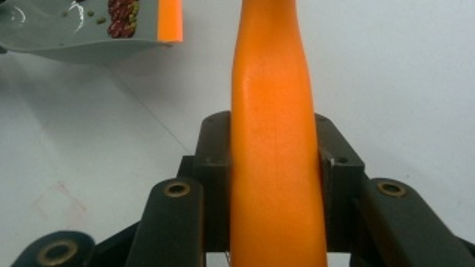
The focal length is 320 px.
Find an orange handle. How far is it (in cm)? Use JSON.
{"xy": [278, 232], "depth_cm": 7.4}
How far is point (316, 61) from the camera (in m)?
0.29
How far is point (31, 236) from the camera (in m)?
0.23
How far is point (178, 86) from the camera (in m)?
0.30
